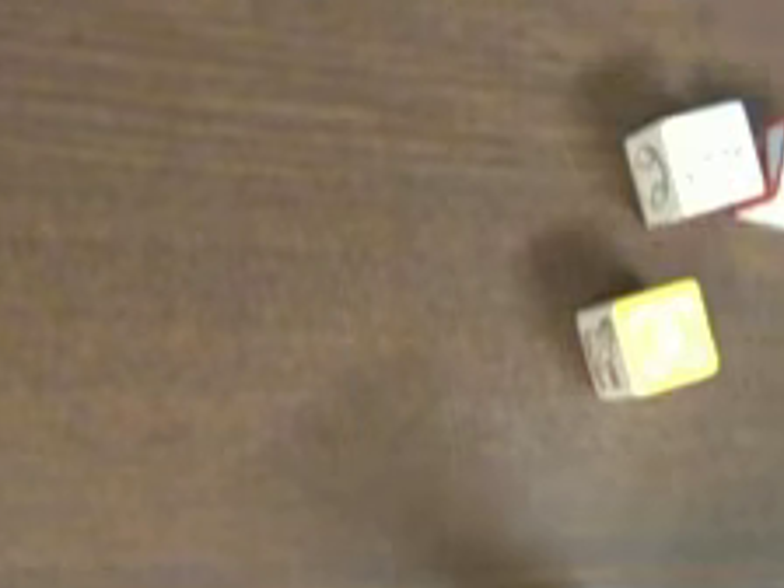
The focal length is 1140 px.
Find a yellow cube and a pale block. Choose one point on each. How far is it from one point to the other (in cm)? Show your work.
Yellow cube: pixel (652, 344), depth ≈ 35.7 cm
Pale block: pixel (698, 169), depth ≈ 36.2 cm
Offset in the image plane ≈ 5.8 cm
Depth offset = 36.2 - 35.7 = 0.5 cm
Total distance = √(offset in the image plane² + depth offset²) = √(5.8² + 0.5²) = 5.8 cm
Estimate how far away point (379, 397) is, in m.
0.371
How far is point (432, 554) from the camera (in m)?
0.373
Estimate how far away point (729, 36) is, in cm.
39.8
